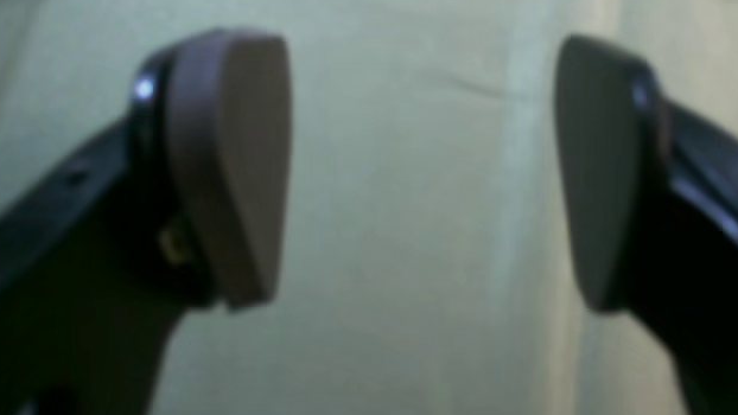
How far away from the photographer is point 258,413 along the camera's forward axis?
0.246 metres

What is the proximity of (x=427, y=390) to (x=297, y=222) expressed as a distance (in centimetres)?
7.9

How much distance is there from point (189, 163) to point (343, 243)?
176 mm

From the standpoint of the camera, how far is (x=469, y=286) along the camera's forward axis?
0.830 ft

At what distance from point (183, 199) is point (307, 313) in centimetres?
17.3

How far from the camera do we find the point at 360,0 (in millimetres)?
275

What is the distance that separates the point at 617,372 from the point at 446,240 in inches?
3.14

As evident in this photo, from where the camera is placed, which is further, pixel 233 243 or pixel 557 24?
pixel 557 24

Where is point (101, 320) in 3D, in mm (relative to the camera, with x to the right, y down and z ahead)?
(-30, 13, 80)

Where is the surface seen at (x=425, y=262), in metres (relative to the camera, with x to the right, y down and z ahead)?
(0.023, 0.021, 0.255)

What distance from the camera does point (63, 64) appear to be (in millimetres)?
270

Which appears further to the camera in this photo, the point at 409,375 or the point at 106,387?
the point at 409,375

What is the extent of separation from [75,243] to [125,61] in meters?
0.218

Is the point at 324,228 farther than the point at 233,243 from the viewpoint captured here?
Yes

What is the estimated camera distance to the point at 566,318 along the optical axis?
25.0 centimetres

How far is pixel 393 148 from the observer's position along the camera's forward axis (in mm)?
263

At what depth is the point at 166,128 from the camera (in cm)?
8.1

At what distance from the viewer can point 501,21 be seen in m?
0.273

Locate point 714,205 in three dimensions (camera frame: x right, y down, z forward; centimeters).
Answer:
(4.0, 0.0, 7.2)

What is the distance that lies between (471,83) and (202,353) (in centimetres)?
14.8

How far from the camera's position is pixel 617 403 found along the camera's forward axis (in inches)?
9.54
